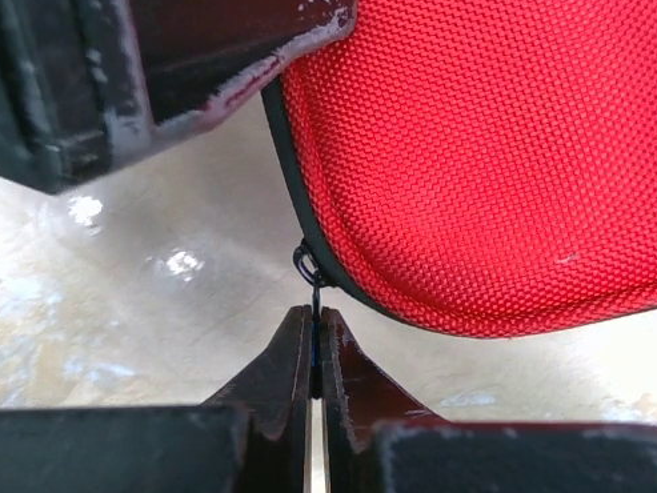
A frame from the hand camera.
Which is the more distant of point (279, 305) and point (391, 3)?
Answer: point (279, 305)
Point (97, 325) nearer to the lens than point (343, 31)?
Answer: nope
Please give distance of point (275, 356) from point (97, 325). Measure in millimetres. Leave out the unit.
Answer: 133
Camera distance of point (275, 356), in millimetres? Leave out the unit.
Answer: 103
